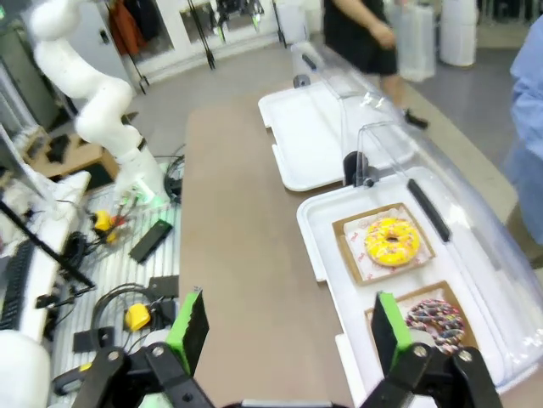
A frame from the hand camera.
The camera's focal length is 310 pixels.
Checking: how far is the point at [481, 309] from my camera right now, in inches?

The depth is 15 inches.

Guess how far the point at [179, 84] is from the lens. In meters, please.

3.65 meters or so.

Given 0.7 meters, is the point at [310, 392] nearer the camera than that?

Yep.

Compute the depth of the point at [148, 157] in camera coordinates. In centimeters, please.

Roughly 93 centimeters from the viewpoint.

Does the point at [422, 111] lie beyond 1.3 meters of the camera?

Yep.

